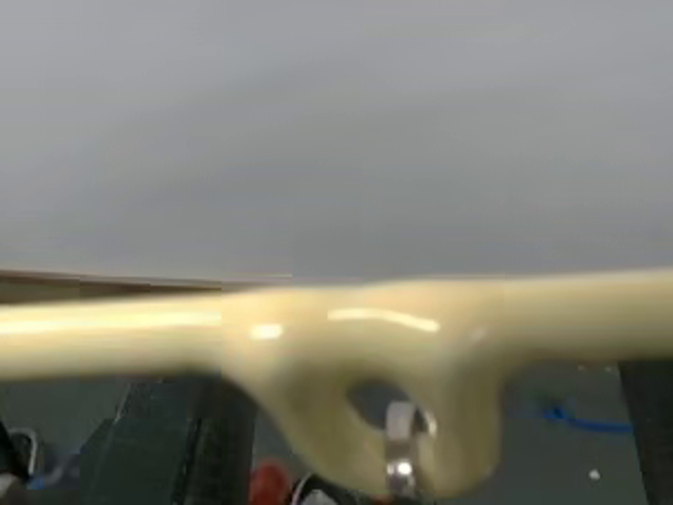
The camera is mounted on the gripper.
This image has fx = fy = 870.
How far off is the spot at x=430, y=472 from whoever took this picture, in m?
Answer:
It's roughly 0.074 m from the lens.
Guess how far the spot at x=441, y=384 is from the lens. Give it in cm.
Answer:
The depth is 6.4 cm.
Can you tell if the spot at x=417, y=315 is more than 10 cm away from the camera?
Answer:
No.
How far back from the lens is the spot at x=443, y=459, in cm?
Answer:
It's about 7.2 cm away.
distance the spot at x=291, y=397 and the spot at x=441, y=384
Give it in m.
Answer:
Estimated: 0.013 m.
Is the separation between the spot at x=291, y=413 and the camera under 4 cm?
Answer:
No.
